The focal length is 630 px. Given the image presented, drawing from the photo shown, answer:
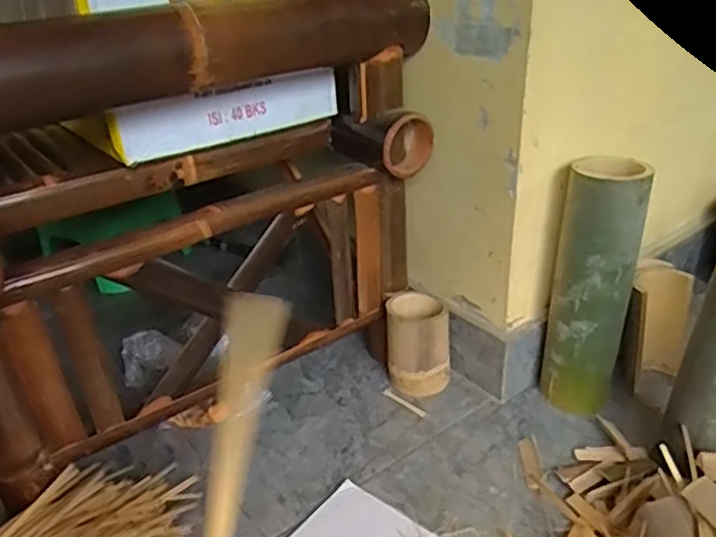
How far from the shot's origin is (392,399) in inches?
35.02

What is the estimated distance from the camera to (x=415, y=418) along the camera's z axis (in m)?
0.85

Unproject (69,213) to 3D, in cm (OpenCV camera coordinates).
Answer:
(-31.7, -6.1, 69.2)

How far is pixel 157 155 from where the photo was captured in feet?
2.29

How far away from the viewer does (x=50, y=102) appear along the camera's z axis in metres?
0.56

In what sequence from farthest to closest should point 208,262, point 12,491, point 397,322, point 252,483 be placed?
1. point 208,262
2. point 397,322
3. point 252,483
4. point 12,491

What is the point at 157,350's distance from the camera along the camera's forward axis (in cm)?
94.3

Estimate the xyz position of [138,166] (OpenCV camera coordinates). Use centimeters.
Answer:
(-24.1, -11.2, 69.1)

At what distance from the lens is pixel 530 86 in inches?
27.04

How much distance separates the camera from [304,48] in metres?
0.69

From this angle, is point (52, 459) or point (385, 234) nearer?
point (52, 459)

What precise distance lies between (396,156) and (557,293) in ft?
0.90

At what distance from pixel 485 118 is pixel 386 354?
37.1cm

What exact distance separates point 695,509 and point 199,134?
2.100 ft

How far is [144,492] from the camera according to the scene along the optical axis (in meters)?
0.70

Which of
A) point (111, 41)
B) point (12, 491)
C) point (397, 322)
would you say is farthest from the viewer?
point (397, 322)

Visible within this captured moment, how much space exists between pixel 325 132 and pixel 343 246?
0.16 metres

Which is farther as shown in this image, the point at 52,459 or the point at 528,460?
the point at 528,460

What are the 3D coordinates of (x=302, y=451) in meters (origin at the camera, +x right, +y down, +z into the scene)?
(-0.071, 0.235, 0.810)

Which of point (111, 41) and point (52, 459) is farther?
point (52, 459)

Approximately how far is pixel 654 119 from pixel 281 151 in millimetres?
547

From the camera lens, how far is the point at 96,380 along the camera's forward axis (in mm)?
679

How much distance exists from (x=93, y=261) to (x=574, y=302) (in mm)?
558
